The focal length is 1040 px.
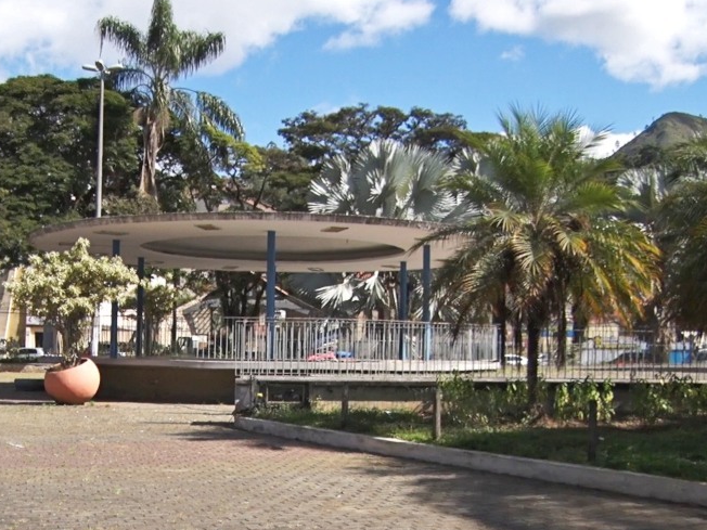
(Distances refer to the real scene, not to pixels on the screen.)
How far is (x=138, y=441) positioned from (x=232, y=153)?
3091cm

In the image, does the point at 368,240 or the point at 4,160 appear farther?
the point at 4,160

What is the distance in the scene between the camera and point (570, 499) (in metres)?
10.3

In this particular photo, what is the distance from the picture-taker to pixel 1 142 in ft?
135

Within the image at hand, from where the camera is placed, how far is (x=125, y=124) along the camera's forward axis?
41545 mm

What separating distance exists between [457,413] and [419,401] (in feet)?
9.63

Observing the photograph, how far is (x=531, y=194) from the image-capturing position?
15.5 m

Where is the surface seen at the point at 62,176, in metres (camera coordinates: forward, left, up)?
(39.92, 11.34, 3.46)

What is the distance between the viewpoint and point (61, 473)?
11.4 meters

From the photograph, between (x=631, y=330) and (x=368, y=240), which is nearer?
(x=631, y=330)

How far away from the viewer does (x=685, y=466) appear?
431 inches

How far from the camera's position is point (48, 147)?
41501mm

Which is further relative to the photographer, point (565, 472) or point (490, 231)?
point (490, 231)

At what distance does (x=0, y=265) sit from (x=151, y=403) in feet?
47.5

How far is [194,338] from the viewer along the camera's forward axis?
28.2 meters

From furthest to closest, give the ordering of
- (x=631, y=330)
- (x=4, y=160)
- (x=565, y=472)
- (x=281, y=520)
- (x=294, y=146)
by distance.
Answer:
(x=294, y=146)
(x=4, y=160)
(x=631, y=330)
(x=565, y=472)
(x=281, y=520)

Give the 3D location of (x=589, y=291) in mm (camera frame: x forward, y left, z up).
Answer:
(15654, -3531, -390)

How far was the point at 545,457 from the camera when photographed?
39.4 feet

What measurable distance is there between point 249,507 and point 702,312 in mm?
7464

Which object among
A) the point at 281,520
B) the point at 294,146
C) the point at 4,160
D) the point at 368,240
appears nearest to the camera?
the point at 281,520

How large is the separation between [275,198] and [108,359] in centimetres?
2460

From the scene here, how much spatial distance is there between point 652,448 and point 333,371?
335 inches

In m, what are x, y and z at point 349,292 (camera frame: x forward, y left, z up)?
(34.46, 0.13, -0.90)
